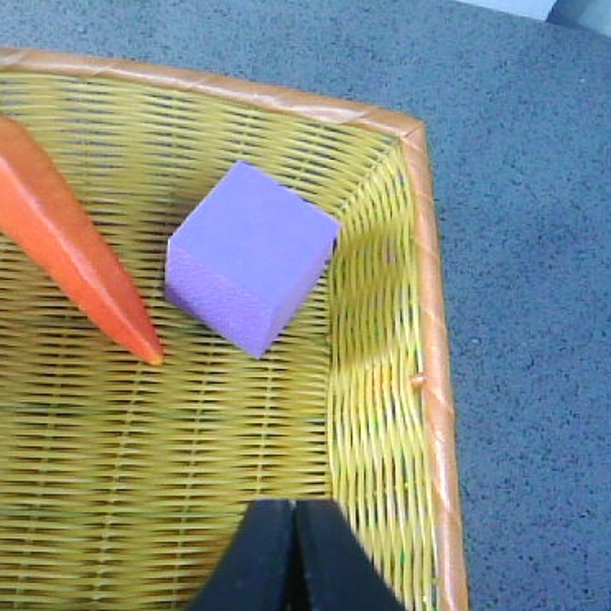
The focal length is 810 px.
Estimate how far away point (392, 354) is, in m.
0.394
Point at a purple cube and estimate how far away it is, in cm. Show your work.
Location: (249, 252)
Endpoints: (202, 321), (290, 189)
Apparent size = sqrt((290 - 202)^2 + (321 - 189)^2) = 159 px
True size: about 7.7 cm
Depth = focal length * true size / apparent size = 810 * 7.7 / 159 = 39.2 cm
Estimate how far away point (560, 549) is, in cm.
42.3
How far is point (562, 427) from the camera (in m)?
0.453
